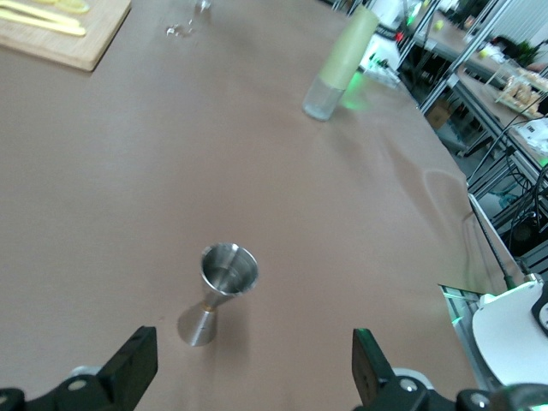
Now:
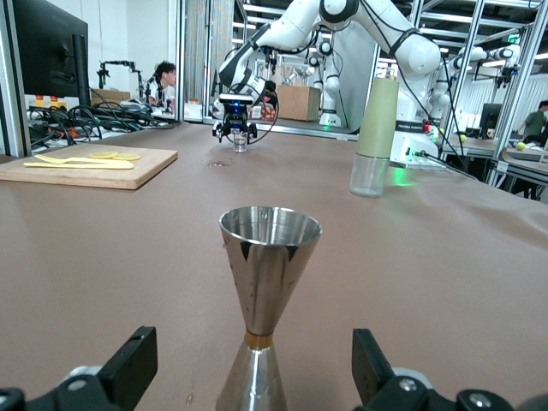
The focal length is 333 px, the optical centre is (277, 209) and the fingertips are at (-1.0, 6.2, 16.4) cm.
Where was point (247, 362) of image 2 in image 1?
[202, 313]
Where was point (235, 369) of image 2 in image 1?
[193, 312]
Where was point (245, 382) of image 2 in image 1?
[197, 323]
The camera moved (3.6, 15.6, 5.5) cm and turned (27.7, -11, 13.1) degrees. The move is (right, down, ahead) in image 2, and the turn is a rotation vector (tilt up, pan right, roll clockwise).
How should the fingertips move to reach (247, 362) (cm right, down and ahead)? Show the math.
In image 1: (202, 313)
Lens distortion: small
Corrected for the turn = (202, 313) rotated by (-27.7, 11, -13.1) degrees = (310, 549)
Parallax in y = 549 − 362 = 187 px
Pixels from centre = 549 − 209 = 340 px
Depth = (focal length × move down − pixels from centre × move ahead) / parallax = (333 × 15.6 − 340 × 5.5) / 187 = (5194.8 − 1870) / 187 = 3324.8 / 187 = 17.8 cm
Right of the camera = (x − centre x) × depth / focal length = (247 − 277) × 17.8 / 333 = -1.6 cm
Down from the camera = (y − centre y) × depth / focal length = (362 − 209) × 17.8 / 333 = 8.2 cm
From the fingertips = (right, down, depth) − fingertips = (-1.6, 8.2, 17.8) − (-1.0, 6.2, 16.4) = (-0.6, 2.0, 1.4) cm
Would the fingertips close on that exact spot? no
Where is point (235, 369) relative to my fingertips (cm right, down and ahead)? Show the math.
In image 1: (193, 312)
Lens distortion: small
Corrected for the turn = (193, 312) rotated by (-27.7, 11, -13.1) degrees = (298, 549)
Parallax in y = 549 − 369 = 180 px
Pixels from centre = 549 − 209 = 340 px
Depth = (focal length × move down − pixels from centre × move ahead) / parallax = (333 × 15.6 − 340 × 5.5) / 180 = (5194.8 − 1870) / 180 = 3324.8 / 180 = 18.5 cm
Right of the camera = (x − centre x) × depth / focal length = (235 − 277) × 18.5 / 333 = -2.3 cm
Down from the camera = (y − centre y) × depth / focal length = (369 − 209) × 18.5 / 333 = 8.9 cm
From the fingertips = (right, down, depth) − fingertips = (-2.3, 8.9, 18.5) − (-1.0, 6.2, 16.4) = (-1.3, 2.7, 2.1) cm
Would the fingertips close on that exact spot? no
